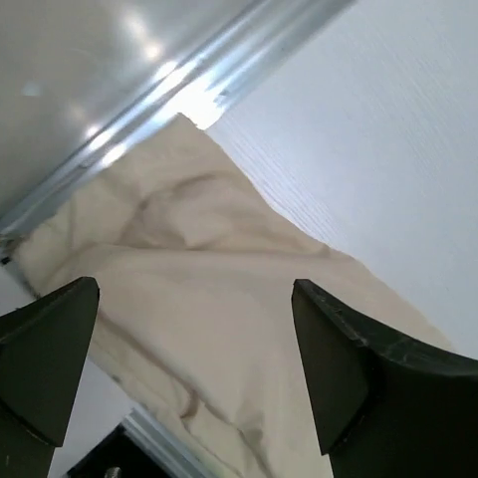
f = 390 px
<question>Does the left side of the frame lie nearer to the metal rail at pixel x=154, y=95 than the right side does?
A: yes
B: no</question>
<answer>A: yes</answer>
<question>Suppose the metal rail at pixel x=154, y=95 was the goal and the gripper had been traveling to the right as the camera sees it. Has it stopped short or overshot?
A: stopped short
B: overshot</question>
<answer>B: overshot</answer>
